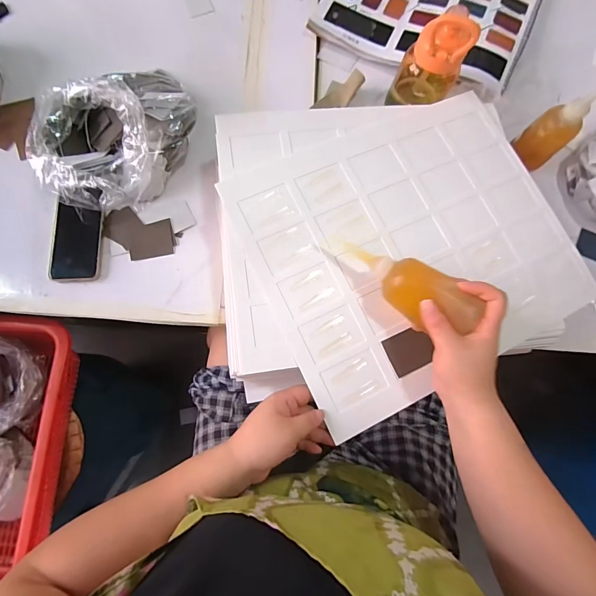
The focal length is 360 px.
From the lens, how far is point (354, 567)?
24.6 centimetres

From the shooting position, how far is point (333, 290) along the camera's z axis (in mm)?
451

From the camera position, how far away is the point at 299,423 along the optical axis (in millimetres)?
390

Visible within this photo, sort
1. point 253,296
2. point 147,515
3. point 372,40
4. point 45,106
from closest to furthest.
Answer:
point 147,515 < point 253,296 < point 45,106 < point 372,40

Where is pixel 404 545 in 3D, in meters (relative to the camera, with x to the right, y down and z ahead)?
(0.076, 0.179, 0.272)

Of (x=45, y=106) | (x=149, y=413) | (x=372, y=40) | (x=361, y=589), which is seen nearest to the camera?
(x=361, y=589)

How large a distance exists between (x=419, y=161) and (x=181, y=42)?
501mm

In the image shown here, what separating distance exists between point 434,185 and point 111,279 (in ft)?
1.623

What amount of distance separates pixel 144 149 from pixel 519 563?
0.623 m

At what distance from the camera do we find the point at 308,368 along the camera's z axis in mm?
428

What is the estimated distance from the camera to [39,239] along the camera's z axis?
56.2cm

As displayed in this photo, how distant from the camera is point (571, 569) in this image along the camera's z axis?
1.061 ft

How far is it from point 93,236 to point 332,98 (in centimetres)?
46.2

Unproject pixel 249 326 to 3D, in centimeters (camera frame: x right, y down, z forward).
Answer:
(-6.0, 3.4, 43.2)

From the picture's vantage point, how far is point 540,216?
0.529 m

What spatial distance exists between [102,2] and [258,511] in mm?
900

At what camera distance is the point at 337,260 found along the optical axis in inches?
17.99

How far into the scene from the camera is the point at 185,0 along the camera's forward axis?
656 mm

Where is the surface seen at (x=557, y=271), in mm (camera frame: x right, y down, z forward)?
(360, -39, 520)

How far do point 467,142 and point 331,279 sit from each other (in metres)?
0.300

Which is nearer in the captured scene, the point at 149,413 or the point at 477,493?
the point at 477,493

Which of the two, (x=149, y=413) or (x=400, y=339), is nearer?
(x=400, y=339)
